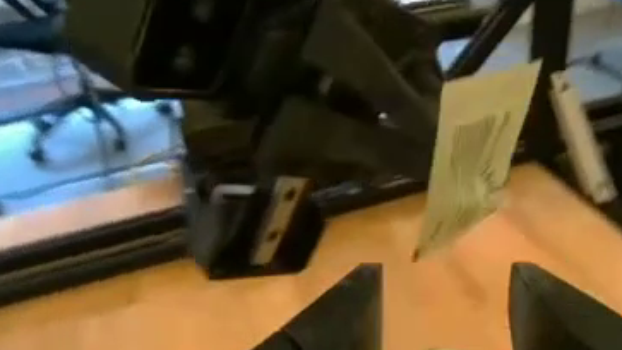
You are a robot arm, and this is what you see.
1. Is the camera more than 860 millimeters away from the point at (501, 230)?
No
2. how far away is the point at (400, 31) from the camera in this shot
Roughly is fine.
About 20 centimeters
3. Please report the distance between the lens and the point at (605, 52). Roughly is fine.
About 296 centimeters
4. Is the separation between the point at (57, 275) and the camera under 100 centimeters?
Yes
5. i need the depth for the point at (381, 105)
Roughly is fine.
About 18 centimeters
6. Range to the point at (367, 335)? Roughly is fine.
About 8 centimeters
